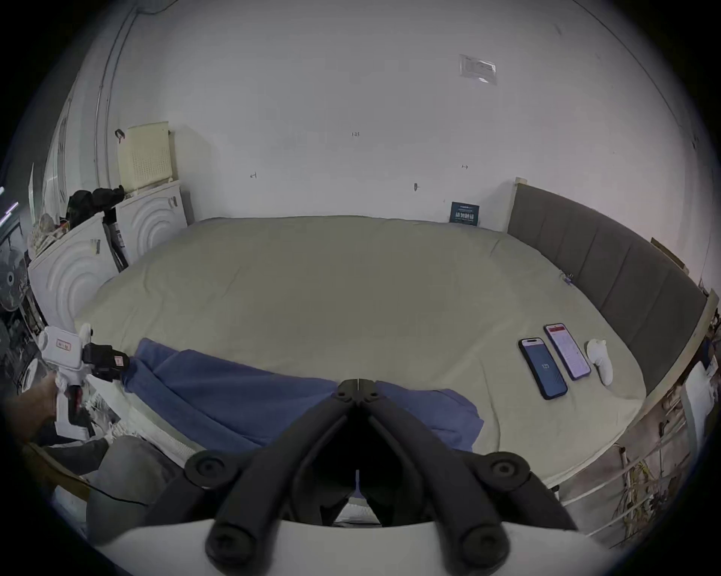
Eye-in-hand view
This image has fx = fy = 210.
Q1. Estimate depth: pixel (305, 204). Give it in centimeters.
A1. Roughly 118.6 cm.

Q2. How much distance separates the camera from pixel (361, 176) in centimeters?
A2. Roughly 107.5 cm.

Q3. Taking pixel (263, 331) as the reference, how far behind it is pixel (180, 206) in depth in centimeters?
A3. Roughly 68.6 cm.

